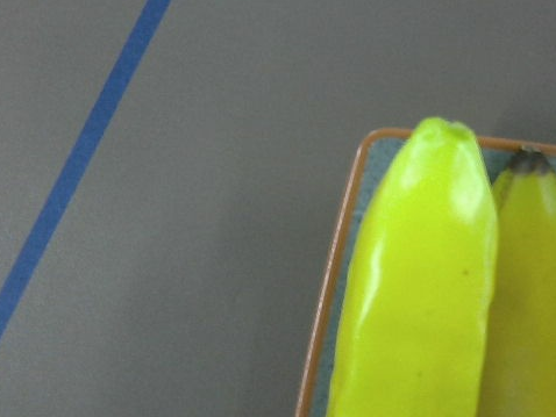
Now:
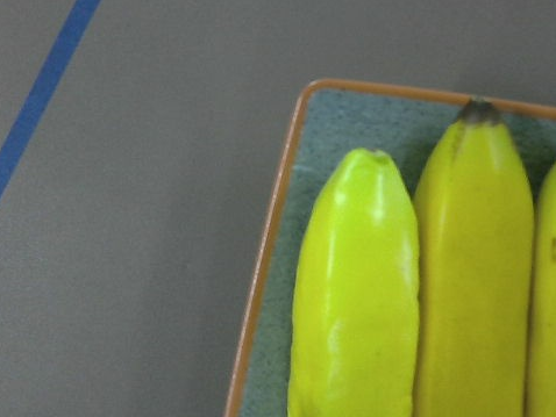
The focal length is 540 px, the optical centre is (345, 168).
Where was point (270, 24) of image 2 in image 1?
[315, 64]
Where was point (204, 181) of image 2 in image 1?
[251, 217]
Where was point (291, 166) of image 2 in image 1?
[351, 212]
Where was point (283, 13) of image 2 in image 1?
[327, 53]
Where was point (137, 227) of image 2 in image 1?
[187, 261]
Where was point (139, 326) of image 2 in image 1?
[189, 358]
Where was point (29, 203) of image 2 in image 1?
[82, 238]
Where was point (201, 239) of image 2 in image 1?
[249, 273]
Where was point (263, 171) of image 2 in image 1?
[309, 206]
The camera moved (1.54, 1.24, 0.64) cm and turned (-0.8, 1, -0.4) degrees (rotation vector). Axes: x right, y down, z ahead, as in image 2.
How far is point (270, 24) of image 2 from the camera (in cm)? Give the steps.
Same point in image 1: (315, 64)
Lens distortion: small
Corrected for the turn = (315, 64) rotated by (0.8, -1, 0.4) degrees = (306, 56)
Disparity in x = 306 - 270 = 36 px
Pixels from centre = 306 - 345 = -39 px
Depth = (focal length * move right - pixels from centre * move ahead) / disparity = (540 * 1.54 - (-39) * 0.64) / 36 = (831.6 - (-24.96)) / 36 = 856.56 / 36 = 23.8 cm
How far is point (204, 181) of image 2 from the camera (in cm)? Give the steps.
Same point in image 1: (251, 217)
Lens distortion: small
Corrected for the turn = (251, 217) rotated by (0.8, -1, 0.4) degrees = (241, 209)
Disparity in x = 241 - 204 = 37 px
Pixels from centre = 241 - 345 = -104 px
Depth = (focal length * move right - pixels from centre * move ahead) / disparity = (540 * 1.54 - (-104) * 0.64) / 37 = (831.6 - (-66.56)) / 37 = 898.16 / 37 = 24.3 cm
